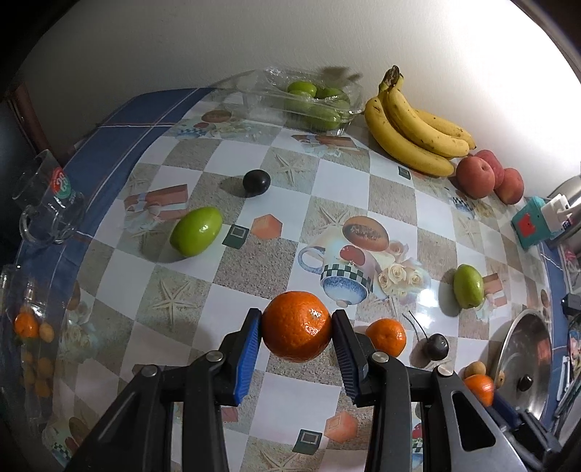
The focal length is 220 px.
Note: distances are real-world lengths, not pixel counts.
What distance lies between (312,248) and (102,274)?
238mm

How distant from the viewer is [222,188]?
0.777ft

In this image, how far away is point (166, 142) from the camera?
0.854ft

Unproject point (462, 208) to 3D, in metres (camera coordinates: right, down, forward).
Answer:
(0.262, -0.074, 0.268)

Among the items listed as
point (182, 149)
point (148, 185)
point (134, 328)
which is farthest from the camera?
point (182, 149)

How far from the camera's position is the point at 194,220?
0.18 meters

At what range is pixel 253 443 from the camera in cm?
13.7

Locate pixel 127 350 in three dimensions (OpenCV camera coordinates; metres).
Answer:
(-0.160, 0.091, 0.155)

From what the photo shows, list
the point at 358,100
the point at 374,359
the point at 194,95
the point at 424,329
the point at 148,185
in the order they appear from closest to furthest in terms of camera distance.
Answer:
the point at 374,359, the point at 424,329, the point at 148,185, the point at 358,100, the point at 194,95

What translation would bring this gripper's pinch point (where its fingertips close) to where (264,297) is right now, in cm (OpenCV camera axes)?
(-2.6, 0.3, 6.3)

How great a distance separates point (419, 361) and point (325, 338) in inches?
5.62

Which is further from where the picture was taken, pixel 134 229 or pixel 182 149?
pixel 182 149

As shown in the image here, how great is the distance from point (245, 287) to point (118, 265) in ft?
0.49

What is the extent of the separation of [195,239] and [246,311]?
0.251 feet

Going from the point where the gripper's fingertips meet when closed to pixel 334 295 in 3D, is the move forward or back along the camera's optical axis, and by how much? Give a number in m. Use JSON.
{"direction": "forward", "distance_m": 0.070}

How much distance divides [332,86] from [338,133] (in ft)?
0.37

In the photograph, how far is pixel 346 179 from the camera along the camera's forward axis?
258 mm

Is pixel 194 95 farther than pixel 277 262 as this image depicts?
Yes

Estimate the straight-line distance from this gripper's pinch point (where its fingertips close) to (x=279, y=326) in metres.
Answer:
0.02

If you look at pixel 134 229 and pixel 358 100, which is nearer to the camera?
pixel 134 229

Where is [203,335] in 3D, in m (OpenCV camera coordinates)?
(-0.079, 0.069, 0.174)

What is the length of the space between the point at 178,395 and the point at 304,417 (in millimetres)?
133

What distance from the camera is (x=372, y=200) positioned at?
0.25 meters

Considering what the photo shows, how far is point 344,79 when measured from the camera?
1.011 feet

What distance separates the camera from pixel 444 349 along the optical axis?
0.17 m

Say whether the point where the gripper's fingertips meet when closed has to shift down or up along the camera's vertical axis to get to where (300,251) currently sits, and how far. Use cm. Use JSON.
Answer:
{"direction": "up", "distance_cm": 3.9}

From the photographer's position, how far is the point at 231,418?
5.70 inches
